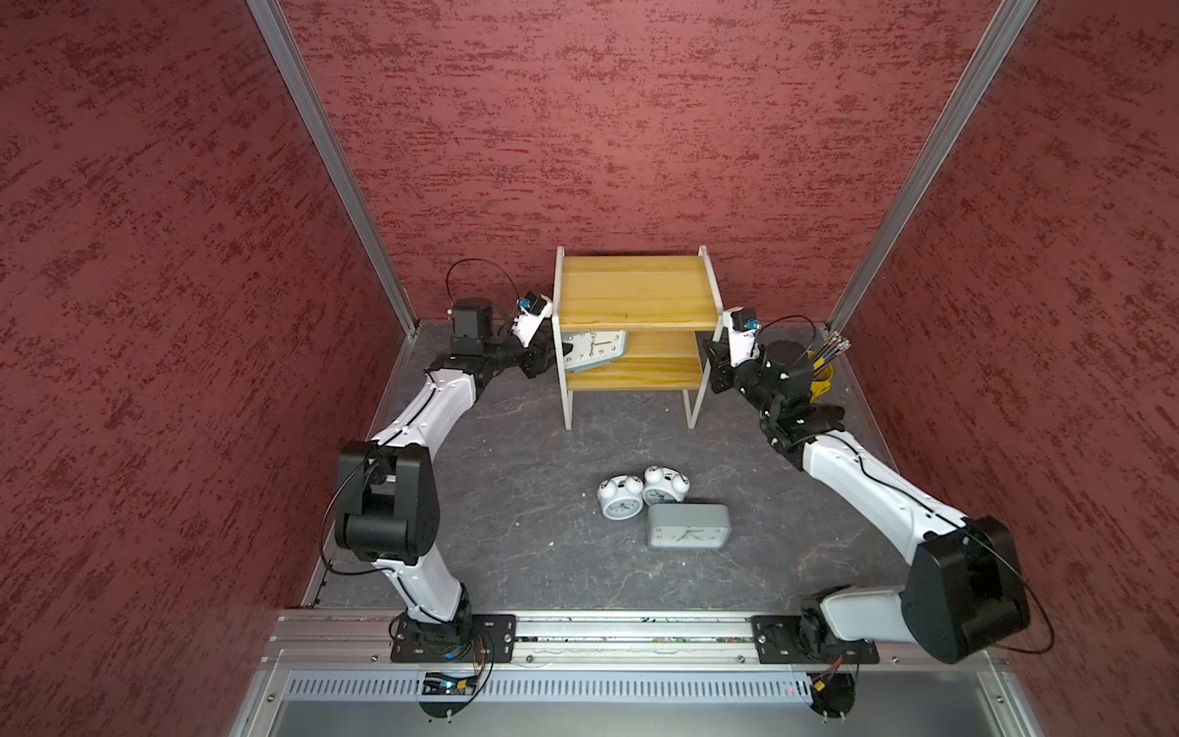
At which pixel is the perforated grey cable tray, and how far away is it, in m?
(789, 685), 0.720 m
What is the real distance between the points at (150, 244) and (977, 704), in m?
1.372
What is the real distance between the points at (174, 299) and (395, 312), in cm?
62.3
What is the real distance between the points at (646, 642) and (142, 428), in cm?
78.5
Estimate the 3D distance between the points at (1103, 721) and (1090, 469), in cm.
33.9
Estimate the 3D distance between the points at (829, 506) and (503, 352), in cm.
72.2
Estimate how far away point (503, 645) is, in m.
0.746
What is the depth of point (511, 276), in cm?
114.6
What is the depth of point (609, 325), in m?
0.769
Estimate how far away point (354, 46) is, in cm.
76.4
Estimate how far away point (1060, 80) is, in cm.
66.2
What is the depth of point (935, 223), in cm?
90.8
